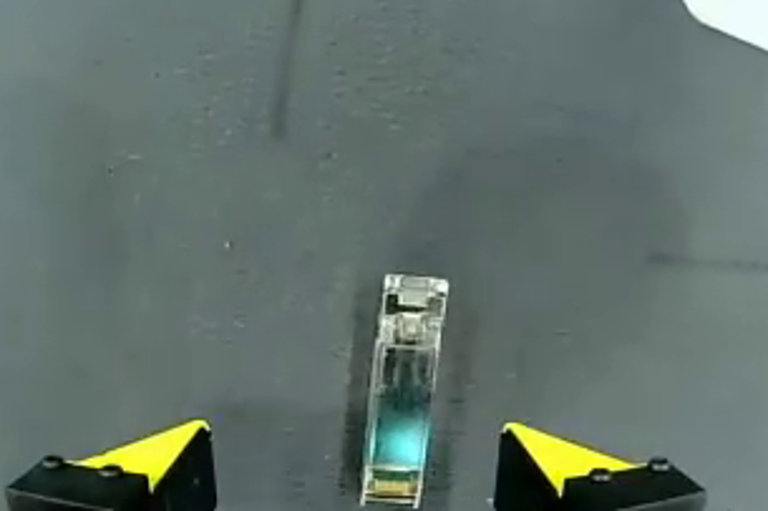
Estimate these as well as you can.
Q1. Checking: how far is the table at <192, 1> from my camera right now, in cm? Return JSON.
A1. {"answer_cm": 13.0}

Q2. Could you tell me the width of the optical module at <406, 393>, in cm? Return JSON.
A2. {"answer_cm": 1.5}

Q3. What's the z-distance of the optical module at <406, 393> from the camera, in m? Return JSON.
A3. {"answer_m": 0.117}

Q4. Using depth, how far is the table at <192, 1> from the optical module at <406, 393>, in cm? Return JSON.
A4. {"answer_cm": 11.6}

